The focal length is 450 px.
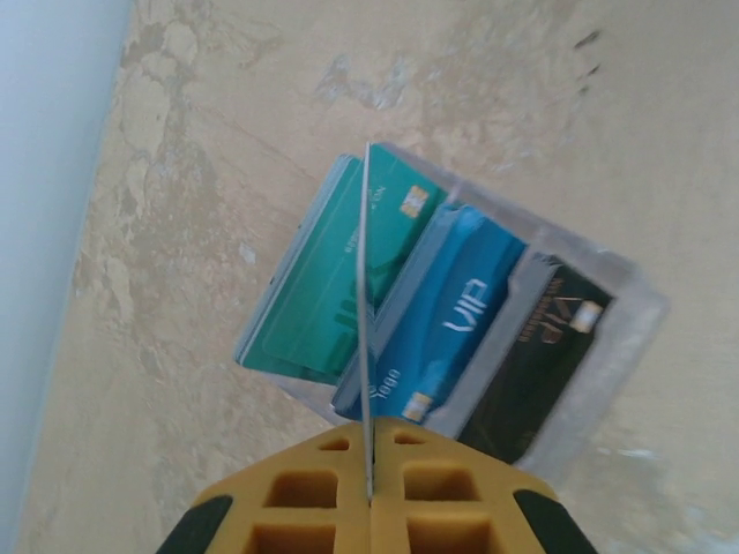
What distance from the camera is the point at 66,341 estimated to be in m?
0.322

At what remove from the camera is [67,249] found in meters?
0.381

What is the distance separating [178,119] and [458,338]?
25.5 centimetres

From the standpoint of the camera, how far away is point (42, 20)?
35.1 centimetres

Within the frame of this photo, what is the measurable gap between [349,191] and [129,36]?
298 millimetres

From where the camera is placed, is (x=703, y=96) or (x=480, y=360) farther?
(x=703, y=96)

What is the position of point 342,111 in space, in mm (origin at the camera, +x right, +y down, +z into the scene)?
(-13, -93, 256)

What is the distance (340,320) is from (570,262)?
0.278ft

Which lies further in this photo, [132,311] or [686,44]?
[132,311]

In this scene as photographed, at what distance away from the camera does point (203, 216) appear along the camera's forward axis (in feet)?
0.940

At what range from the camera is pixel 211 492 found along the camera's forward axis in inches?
2.53

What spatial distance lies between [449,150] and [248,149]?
5.03 inches

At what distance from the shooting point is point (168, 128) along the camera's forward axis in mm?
312

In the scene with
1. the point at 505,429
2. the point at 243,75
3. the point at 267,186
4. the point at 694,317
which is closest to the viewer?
the point at 505,429

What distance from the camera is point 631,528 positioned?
0.572 ft

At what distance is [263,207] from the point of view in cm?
26.9

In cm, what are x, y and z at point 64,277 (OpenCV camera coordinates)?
(-25.6, 0.3, 38.0)

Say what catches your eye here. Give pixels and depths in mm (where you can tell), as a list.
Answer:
- teal credit card (364,289)
- blue card (450,323): 164 mm
- black card (537,346): 155 mm
